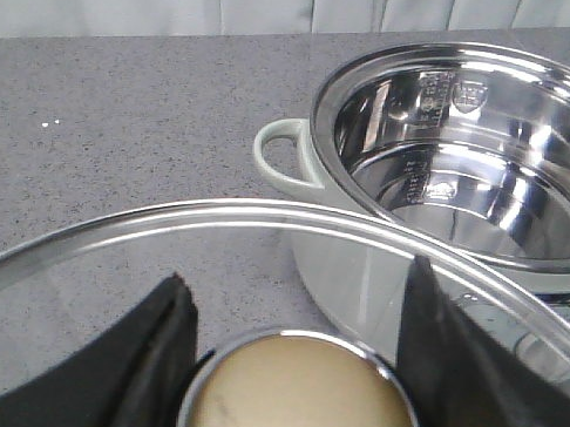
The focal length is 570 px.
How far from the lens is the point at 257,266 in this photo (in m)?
0.44

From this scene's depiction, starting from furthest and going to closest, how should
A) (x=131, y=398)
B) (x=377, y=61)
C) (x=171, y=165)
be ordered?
1. (x=171, y=165)
2. (x=377, y=61)
3. (x=131, y=398)

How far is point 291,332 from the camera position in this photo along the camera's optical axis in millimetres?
106

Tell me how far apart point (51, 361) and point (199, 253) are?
128 millimetres

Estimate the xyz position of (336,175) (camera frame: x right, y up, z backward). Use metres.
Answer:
(0.029, 0.022, -0.327)

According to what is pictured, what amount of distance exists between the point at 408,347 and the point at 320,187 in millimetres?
225

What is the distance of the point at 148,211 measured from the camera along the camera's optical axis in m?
0.19

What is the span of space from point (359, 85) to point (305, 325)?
6.82 inches

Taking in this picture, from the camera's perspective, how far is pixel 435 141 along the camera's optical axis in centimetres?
46.9

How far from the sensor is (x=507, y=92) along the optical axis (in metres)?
0.44

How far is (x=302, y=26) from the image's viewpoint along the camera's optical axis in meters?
0.73

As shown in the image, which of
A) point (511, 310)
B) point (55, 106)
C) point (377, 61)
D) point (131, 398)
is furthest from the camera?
point (55, 106)

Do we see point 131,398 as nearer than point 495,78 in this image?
Yes

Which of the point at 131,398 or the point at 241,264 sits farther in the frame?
the point at 241,264

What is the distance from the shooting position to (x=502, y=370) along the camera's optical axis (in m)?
0.09

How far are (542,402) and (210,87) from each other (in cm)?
59.7

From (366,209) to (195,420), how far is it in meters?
0.22

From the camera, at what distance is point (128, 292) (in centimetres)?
41.5

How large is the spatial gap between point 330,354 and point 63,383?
0.145 ft

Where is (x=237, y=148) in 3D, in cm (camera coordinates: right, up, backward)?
(-4.6, 6.4, -56.1)

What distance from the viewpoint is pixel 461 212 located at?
47.8cm

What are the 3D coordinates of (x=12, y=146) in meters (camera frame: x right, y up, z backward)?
(-0.252, 0.063, -0.546)
